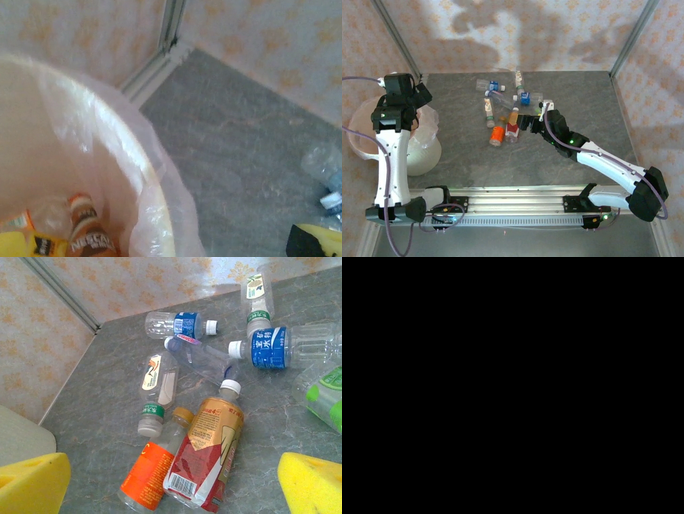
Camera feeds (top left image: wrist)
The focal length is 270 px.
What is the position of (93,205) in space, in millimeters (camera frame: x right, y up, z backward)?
(-87, -85, -288)

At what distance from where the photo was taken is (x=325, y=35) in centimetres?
49.2

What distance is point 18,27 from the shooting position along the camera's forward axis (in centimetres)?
27.9

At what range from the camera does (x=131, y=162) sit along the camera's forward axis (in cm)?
16.7

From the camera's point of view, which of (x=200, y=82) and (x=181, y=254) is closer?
(x=181, y=254)

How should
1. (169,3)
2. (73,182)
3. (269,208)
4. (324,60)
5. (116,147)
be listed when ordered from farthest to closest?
(169,3) > (324,60) > (269,208) > (73,182) > (116,147)

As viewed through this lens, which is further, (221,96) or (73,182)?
(221,96)

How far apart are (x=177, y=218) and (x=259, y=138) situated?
435mm

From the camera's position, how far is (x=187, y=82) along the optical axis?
0.582m

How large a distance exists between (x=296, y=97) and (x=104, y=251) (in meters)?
0.534

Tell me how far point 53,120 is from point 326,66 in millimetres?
517

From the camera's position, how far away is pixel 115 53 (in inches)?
19.89

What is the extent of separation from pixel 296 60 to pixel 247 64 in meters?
0.103

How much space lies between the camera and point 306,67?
0.551 metres

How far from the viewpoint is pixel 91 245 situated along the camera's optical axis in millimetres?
230

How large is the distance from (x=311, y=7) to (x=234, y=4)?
136 mm

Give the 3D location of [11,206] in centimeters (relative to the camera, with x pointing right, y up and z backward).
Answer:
(-20.3, -9.8, -32.0)

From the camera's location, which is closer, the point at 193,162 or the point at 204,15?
the point at 193,162

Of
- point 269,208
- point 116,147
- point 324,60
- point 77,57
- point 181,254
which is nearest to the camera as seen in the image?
point 181,254

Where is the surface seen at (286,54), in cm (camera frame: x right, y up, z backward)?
(23.0, 14.7, -55.4)

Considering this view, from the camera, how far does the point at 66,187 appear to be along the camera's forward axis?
0.332 metres

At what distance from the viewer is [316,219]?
48.1 cm

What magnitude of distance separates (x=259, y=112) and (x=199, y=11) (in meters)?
0.252
